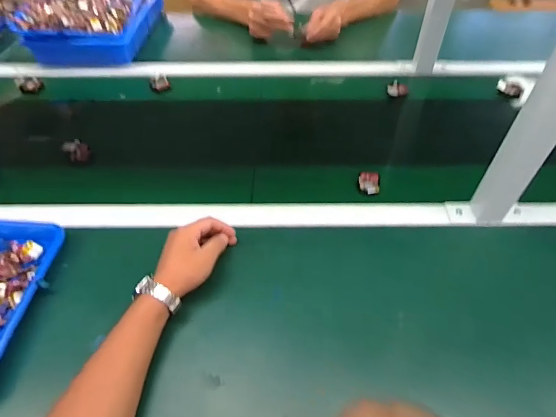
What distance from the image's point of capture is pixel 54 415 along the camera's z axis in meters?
0.39

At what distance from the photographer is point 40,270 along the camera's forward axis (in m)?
0.52

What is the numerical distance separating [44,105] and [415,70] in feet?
3.42

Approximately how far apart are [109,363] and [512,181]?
21.88 inches

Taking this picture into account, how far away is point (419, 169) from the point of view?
0.66m

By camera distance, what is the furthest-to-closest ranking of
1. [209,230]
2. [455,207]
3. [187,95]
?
1. [187,95]
2. [455,207]
3. [209,230]

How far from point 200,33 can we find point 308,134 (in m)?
0.43

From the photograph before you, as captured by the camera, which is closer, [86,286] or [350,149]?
[86,286]

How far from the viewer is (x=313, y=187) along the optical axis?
829 mm

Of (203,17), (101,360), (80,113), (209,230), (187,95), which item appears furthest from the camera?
(80,113)

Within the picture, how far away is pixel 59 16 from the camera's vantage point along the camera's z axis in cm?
87.4

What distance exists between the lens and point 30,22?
2.710ft

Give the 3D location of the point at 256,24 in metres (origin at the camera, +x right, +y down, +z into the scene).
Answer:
(-0.049, -0.432, 0.889)

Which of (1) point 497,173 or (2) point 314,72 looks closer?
(1) point 497,173

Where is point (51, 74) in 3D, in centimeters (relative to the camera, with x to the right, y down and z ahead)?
(-51.7, -30.7, 88.8)

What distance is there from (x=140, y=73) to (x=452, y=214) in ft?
2.36

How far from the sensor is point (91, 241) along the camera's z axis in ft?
1.87

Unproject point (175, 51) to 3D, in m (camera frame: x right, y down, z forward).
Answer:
(-0.282, -0.438, 1.064)

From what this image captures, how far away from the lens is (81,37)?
851mm

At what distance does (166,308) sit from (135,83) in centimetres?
70.3

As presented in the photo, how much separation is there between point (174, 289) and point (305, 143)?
2.881 feet

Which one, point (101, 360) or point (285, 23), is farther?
point (285, 23)

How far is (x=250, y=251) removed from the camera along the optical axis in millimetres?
588
